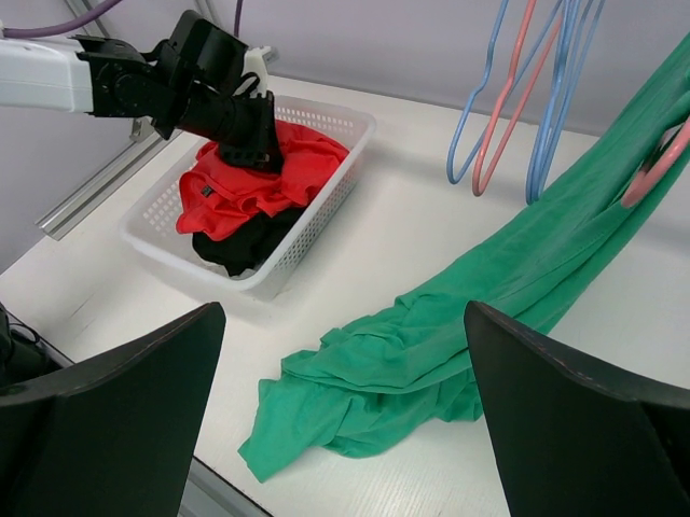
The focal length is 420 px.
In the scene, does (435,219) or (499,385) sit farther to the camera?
(435,219)

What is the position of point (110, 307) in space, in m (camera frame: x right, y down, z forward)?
(-0.362, 0.067, 0.641)

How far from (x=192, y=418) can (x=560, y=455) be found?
0.10 m

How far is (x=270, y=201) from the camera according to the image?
574 mm

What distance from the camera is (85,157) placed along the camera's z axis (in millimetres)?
826

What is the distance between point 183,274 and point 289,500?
14.62 inches

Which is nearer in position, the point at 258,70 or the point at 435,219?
the point at 258,70

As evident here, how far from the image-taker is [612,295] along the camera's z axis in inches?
20.27

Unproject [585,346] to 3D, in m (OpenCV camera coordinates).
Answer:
(0.278, 0.096, 0.484)

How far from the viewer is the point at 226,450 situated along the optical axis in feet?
1.58

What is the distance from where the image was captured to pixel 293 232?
20.38 inches

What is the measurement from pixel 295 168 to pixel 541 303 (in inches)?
16.70

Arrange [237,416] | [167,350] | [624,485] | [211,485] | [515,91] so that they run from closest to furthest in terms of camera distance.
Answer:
[624,485] < [167,350] < [211,485] < [237,416] < [515,91]

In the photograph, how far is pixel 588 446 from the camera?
75mm

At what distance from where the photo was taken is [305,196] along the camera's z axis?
1.939ft

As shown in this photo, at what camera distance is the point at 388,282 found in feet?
1.91

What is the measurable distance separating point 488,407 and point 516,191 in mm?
576

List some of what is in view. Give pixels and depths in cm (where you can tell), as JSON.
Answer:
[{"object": "red garment", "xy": [248, 183], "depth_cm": 58.2}, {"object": "hanger", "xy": [658, 167]}, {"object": "table", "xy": [431, 463], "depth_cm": 44.0}]
